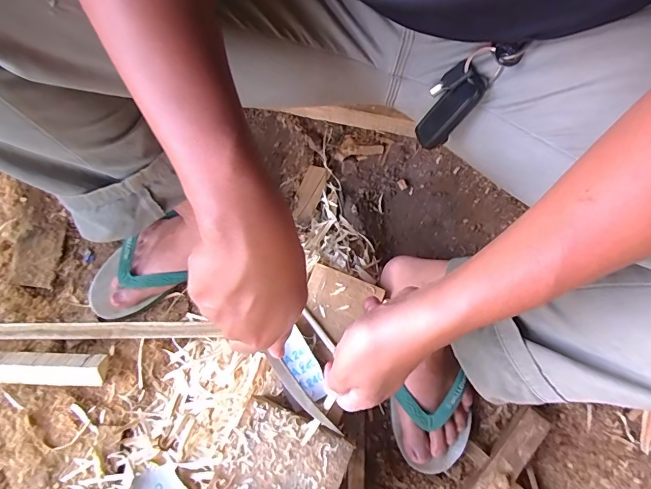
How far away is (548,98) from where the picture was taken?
321 millimetres

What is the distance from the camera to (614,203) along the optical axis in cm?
23.0

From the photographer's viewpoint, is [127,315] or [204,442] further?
[127,315]

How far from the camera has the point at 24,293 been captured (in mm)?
561

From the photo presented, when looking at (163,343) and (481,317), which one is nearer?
(481,317)

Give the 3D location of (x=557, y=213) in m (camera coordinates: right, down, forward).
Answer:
(0.137, -0.019, 0.249)

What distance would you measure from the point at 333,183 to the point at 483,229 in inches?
8.98

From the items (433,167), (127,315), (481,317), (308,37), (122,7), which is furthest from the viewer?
(433,167)

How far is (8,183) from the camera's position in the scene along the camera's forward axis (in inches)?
22.79

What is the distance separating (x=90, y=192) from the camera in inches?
15.43

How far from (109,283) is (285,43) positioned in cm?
40.5

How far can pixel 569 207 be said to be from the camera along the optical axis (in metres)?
0.245

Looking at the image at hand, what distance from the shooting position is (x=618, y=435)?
0.546m

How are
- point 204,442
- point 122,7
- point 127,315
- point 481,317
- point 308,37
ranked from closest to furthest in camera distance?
point 122,7
point 481,317
point 308,37
point 204,442
point 127,315

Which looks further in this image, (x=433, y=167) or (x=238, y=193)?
(x=433, y=167)

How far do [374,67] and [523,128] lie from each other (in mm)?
139

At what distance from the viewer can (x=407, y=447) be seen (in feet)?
1.630

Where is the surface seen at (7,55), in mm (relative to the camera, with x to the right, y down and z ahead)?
(-207, -123, 256)

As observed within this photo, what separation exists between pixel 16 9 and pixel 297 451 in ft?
1.389

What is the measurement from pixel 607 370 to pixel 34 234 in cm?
69.5

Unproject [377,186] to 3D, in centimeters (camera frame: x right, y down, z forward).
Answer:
(7.8, -8.8, 62.1)

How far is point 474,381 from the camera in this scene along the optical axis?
0.417 m

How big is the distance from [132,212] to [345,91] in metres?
0.254
